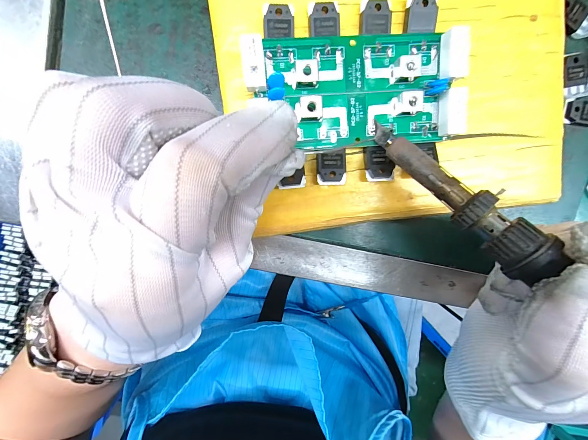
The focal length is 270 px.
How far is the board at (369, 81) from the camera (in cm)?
13.4
